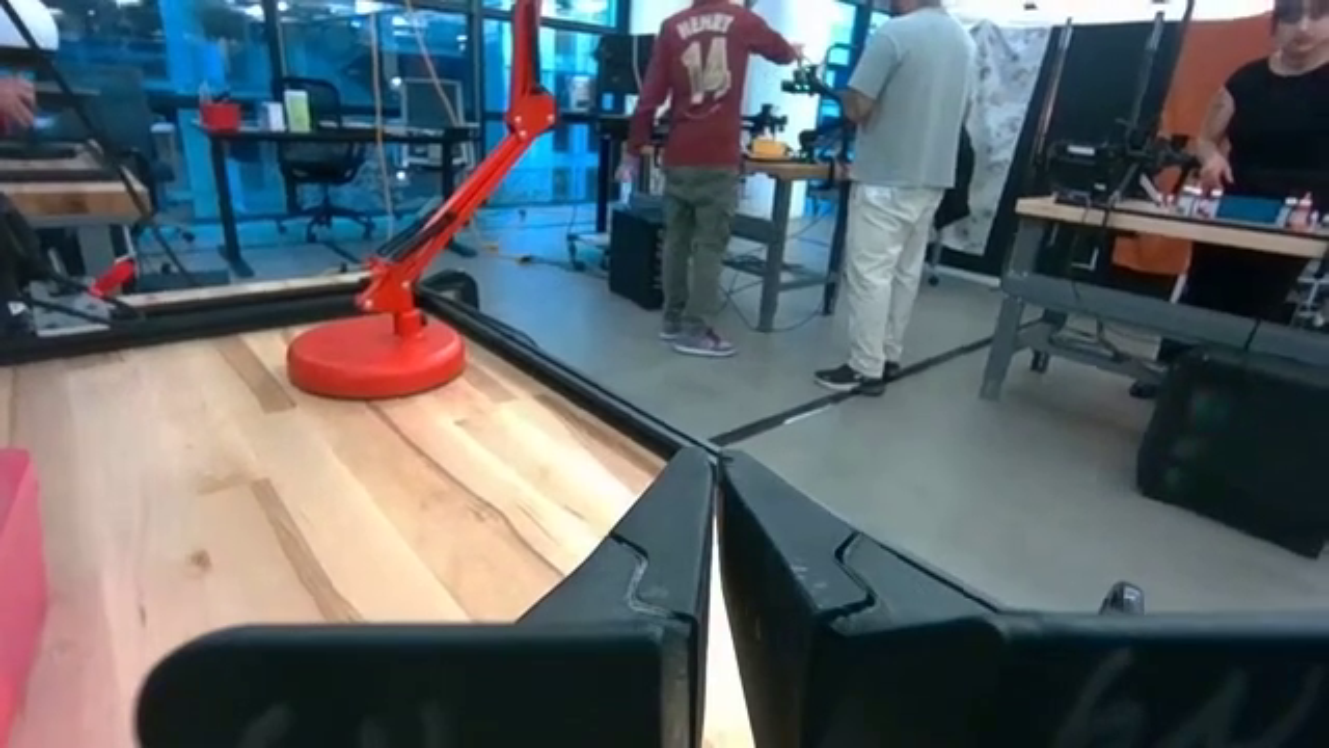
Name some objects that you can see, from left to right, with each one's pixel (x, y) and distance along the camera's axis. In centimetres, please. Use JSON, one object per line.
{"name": "wooden workbench", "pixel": [190, 491], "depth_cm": 40.9}
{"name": "red cup", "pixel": [214, 115], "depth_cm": 309.5}
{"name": "black office chair", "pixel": [327, 165], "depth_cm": 352.2}
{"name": "red desk lamp", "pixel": [391, 350], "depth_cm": 58.3}
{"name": "black box", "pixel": [636, 235], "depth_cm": 332.8}
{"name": "black box", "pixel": [1236, 439], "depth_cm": 181.8}

